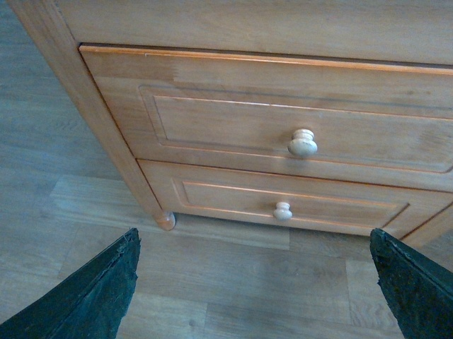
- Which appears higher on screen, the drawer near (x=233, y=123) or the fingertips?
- The drawer near (x=233, y=123) is higher in the picture.
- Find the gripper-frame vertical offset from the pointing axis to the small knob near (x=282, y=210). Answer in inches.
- It's 6.0 inches down in the gripper's frame.
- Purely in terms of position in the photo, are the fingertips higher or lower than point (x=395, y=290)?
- The fingertips are higher in the photo.
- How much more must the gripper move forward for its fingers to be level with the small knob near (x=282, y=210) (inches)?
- I'd say 8.3 inches.
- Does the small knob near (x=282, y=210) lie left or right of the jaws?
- Confirmed: right.
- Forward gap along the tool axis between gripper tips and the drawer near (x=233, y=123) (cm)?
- Looks like 16.8 centimeters.
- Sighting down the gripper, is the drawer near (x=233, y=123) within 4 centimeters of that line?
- yes
